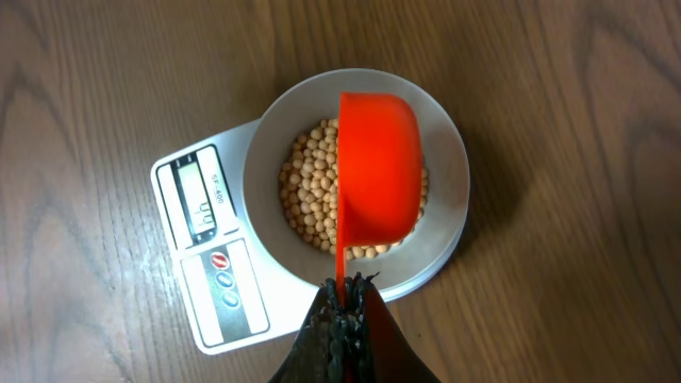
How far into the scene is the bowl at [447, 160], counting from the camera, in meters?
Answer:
Looks like 0.188 m.
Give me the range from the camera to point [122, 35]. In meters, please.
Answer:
It's 0.295 m away.
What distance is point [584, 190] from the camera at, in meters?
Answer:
Roughly 0.247 m from the viewpoint.
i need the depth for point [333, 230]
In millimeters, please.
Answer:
213 mm or so.
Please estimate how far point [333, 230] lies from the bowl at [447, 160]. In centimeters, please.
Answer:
~7.9 cm
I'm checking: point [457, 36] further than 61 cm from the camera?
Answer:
nope
